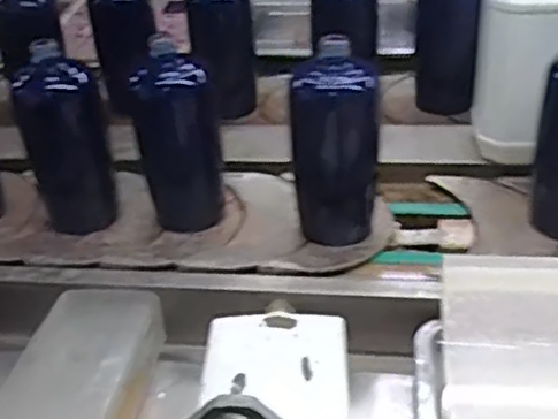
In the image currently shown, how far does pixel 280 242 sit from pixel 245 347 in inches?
8.01

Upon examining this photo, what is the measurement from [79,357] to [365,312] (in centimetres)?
23.9

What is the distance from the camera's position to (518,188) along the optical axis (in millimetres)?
789

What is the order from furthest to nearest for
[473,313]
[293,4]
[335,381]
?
[293,4] → [473,313] → [335,381]

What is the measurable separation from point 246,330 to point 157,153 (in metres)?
0.252

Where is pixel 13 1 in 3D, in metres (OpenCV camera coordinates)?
(-0.334, -0.261, 0.944)

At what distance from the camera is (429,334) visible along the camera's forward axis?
613 mm

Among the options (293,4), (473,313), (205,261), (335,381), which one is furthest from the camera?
(293,4)

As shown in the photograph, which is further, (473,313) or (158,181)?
(158,181)

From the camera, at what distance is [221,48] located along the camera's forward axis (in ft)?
3.034

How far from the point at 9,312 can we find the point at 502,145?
54.8 centimetres

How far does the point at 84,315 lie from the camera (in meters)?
0.618

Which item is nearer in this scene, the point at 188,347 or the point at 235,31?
the point at 188,347

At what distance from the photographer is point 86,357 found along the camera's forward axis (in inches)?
22.48

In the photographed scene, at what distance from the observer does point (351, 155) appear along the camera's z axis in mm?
703

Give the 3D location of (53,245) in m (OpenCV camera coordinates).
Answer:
(-0.224, 0.036, 0.749)

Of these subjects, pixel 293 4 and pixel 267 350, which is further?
pixel 293 4

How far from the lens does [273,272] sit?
0.687 metres

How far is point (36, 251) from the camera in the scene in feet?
2.429

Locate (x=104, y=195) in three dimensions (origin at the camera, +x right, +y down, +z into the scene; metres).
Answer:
(-0.181, -0.015, 0.781)

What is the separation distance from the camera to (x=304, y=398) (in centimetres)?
53.3

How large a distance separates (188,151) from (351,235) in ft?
0.608

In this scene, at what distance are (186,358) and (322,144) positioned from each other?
0.226 meters
